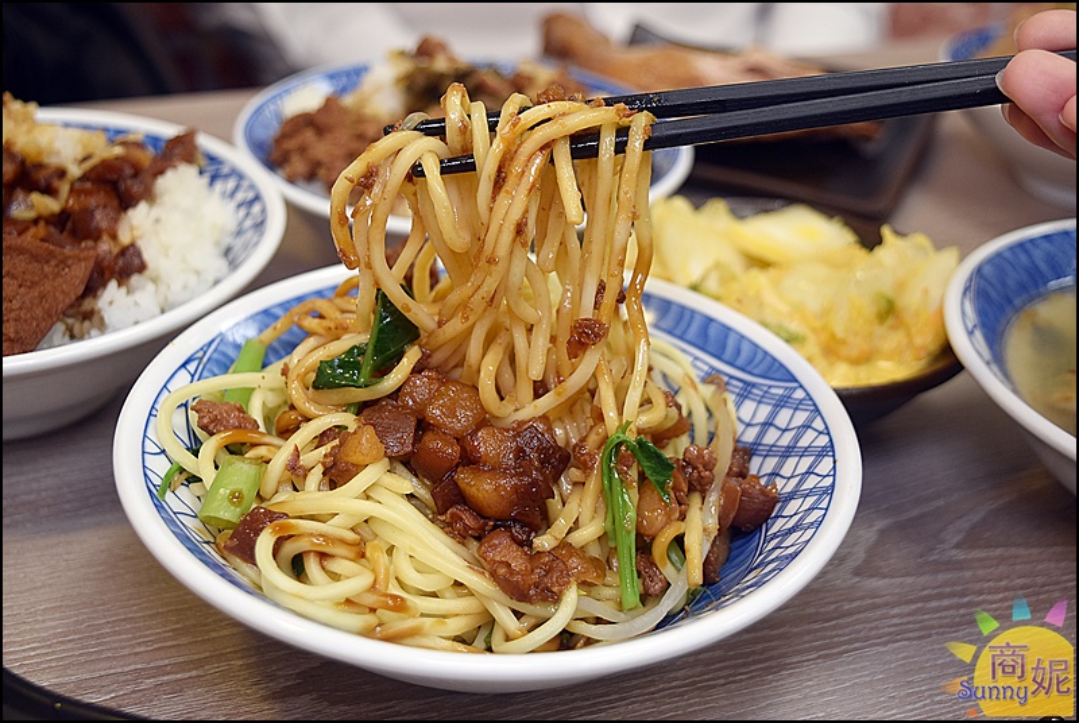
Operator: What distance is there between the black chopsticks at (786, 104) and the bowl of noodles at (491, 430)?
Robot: About 9.8 centimeters
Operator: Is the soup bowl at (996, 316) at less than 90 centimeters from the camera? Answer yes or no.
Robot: Yes
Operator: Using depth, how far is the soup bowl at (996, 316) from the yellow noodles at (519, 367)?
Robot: About 15.0 centimeters
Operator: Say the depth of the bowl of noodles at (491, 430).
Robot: About 30.7 centimeters
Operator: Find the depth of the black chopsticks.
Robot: About 30.8 centimeters
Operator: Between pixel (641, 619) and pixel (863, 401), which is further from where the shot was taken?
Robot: Pixel (863, 401)
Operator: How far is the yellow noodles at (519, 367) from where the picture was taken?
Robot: About 31.6 centimeters
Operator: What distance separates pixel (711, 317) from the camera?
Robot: About 36.5 centimeters
